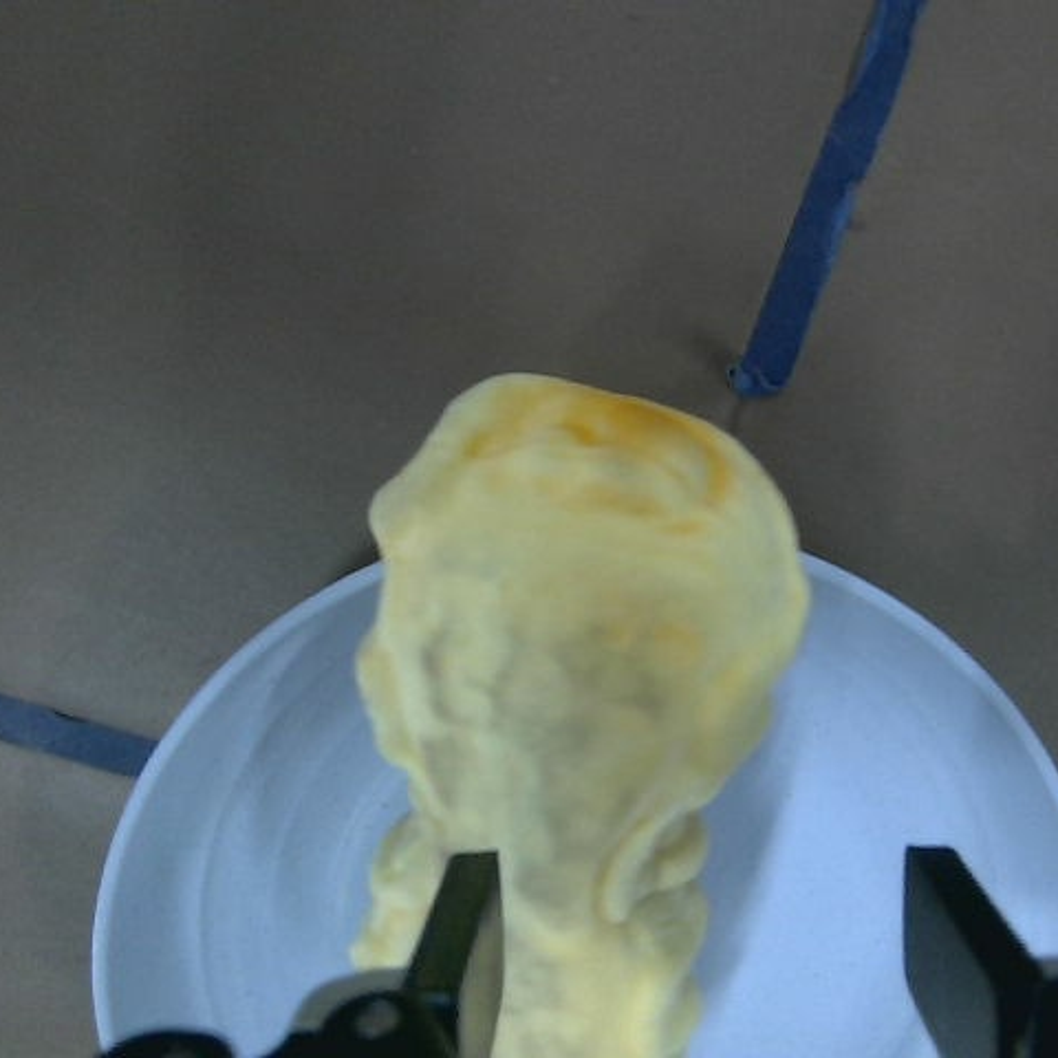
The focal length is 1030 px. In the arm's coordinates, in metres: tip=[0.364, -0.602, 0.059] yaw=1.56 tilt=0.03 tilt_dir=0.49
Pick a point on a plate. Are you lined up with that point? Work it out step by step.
Plate: at (263, 803)
Going straight down, the gripper lands at: (690, 847)
Error right in the picture ~ -0.086 m
Error up in the picture ~ -0.005 m (as if seen from straight overhead; perspective puts the point's pixel above the landing spot)
Picture right, in the arm's axes = (cos(yaw), sin(yaw)) = (cos(1.56), sin(1.56)) = (0.011, 1.000)
Picture up, in the arm's axes = (-sin(yaw), cos(yaw)) = (-1.000, 0.011)
Move = error right * picture right + error up * picture up = -0.086 * (0.011, 1.000) + (-0.005) * (-1.000, 0.011) = (0.004, -0.086) m
Goal = tip + move = (0.364, -0.602) + (0.004, -0.086) = (0.368, -0.688) m
Distance to move = sqrt(0.004**2 + (-0.086)**2) = 0.086 m
Lined up (within 0.02 m)? 0.086 >= 0.02, so no
